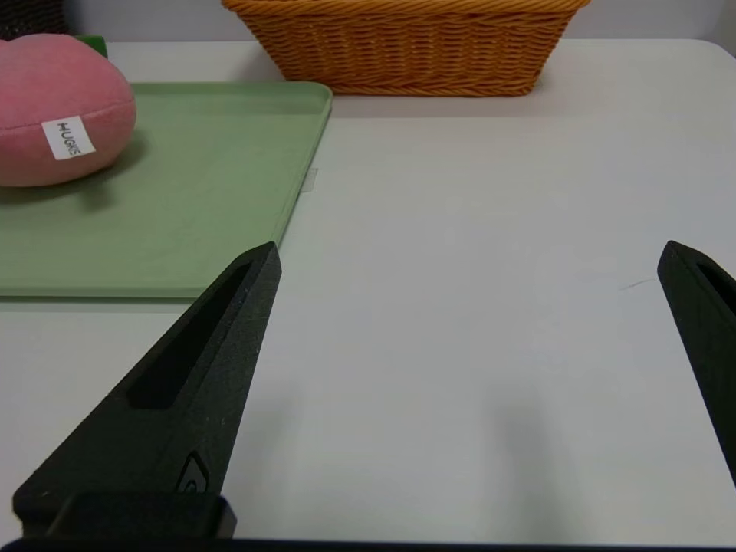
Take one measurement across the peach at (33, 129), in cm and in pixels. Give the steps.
Real size ≈ 9.7 cm
Edge pixels: (33, 34), (33, 186)
Apparent size = 186 - 34 = 152 px
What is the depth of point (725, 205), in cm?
32.0
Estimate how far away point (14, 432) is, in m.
0.206
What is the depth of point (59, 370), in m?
0.229
